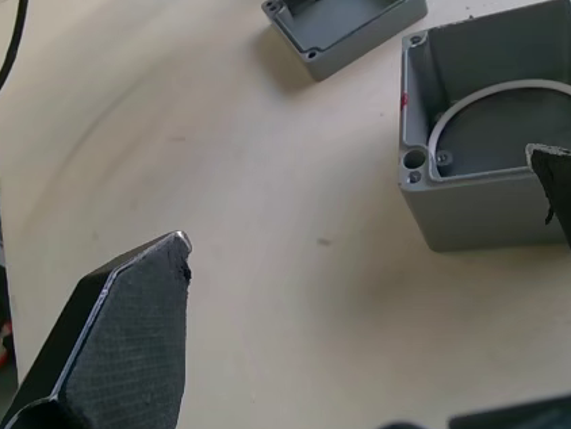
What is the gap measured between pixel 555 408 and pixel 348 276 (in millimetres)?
152

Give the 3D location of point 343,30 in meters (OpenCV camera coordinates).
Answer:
(0.031, -0.100, 0.279)

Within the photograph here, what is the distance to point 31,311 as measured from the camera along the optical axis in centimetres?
28.1

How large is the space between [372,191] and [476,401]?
0.303ft

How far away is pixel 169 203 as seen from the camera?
27.8cm

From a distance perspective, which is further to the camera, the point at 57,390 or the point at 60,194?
the point at 60,194

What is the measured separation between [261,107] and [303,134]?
0.126 feet

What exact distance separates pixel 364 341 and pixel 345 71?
0.15 m

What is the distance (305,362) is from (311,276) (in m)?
0.03

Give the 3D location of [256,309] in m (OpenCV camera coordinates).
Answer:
(-0.011, 0.037, 0.214)

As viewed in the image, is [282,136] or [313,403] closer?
[313,403]

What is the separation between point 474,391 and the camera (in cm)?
16.1

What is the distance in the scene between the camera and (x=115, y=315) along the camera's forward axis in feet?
0.27

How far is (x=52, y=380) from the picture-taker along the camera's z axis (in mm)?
69

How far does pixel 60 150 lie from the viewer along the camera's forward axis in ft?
1.15

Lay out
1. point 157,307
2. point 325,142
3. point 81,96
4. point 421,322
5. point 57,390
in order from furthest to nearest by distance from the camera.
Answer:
1. point 81,96
2. point 325,142
3. point 421,322
4. point 157,307
5. point 57,390

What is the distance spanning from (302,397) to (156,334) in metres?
0.11

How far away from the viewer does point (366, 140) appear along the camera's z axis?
24.0 centimetres

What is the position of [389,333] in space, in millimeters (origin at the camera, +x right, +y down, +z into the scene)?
(36, 41, 183)

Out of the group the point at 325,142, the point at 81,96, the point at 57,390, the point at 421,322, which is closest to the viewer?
the point at 57,390

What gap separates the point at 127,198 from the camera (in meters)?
0.30

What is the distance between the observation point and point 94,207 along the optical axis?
12.00 inches

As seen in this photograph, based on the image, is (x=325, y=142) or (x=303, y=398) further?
(x=325, y=142)
